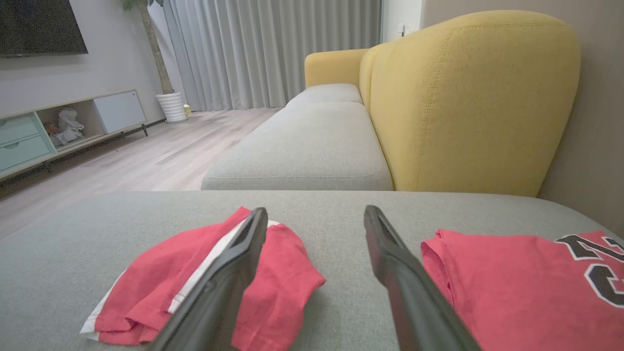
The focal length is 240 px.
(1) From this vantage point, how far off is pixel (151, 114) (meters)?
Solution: 3.11 metres
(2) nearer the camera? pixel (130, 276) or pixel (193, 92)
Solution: pixel (130, 276)
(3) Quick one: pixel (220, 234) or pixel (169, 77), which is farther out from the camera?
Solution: pixel (169, 77)
